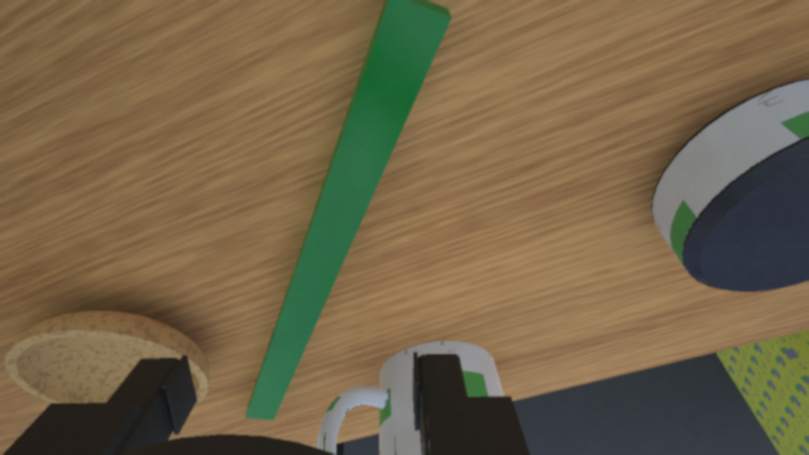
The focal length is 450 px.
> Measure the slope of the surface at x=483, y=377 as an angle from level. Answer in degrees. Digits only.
87
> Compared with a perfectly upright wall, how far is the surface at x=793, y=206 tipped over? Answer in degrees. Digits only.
90
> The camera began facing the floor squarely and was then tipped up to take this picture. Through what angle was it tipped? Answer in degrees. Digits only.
45
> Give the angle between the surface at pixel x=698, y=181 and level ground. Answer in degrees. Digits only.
90
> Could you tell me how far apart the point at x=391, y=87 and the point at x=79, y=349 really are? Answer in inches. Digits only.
8.6
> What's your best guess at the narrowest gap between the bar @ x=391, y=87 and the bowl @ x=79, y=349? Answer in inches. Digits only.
1.1
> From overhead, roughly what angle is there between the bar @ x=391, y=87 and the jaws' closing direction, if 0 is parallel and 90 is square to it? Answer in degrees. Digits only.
69
